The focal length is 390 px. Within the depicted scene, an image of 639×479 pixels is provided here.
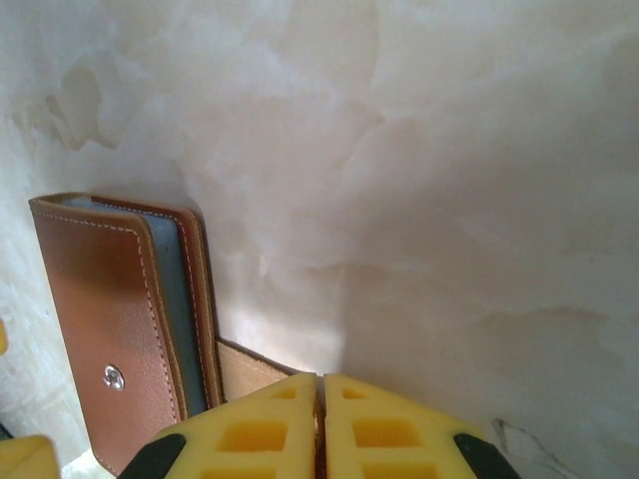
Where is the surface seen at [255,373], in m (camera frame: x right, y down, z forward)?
(-0.019, 0.038, 0.114)

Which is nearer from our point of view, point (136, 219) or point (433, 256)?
point (433, 256)

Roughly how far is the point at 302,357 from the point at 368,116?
2.47 inches

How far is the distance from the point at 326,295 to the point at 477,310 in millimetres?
34

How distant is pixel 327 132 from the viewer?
0.080 metres

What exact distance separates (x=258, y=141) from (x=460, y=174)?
0.047 m

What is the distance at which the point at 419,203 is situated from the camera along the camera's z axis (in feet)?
0.239

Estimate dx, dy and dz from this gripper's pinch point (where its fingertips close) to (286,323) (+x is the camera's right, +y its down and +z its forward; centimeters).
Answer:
(-0.9, -1.4, 1.0)

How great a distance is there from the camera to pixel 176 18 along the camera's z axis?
0.312ft

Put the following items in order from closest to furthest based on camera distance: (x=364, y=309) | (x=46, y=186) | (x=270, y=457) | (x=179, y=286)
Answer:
(x=270, y=457)
(x=364, y=309)
(x=179, y=286)
(x=46, y=186)

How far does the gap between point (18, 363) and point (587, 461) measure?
0.336 metres

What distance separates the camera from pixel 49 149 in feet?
0.504

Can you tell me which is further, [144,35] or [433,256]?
[144,35]

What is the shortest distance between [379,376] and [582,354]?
4.1 centimetres

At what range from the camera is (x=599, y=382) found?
63mm

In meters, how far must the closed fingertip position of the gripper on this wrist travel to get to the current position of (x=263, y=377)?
0.026

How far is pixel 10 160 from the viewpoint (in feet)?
0.592

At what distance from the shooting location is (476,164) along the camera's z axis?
65 millimetres

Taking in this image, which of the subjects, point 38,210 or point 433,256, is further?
point 38,210

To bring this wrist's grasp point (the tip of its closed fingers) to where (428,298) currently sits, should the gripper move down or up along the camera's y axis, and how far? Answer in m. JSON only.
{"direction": "up", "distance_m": 0.024}

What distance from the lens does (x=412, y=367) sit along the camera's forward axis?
0.084 meters

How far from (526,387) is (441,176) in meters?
0.041

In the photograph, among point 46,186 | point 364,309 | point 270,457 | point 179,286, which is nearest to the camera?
point 270,457

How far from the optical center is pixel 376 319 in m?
0.086

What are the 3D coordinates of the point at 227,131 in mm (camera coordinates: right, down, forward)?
(-23, -28, 96)

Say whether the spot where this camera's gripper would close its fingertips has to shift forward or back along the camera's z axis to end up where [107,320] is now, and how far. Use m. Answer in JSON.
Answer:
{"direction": "forward", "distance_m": 0.026}

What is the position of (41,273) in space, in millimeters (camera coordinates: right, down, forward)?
(-142, 15, 198)
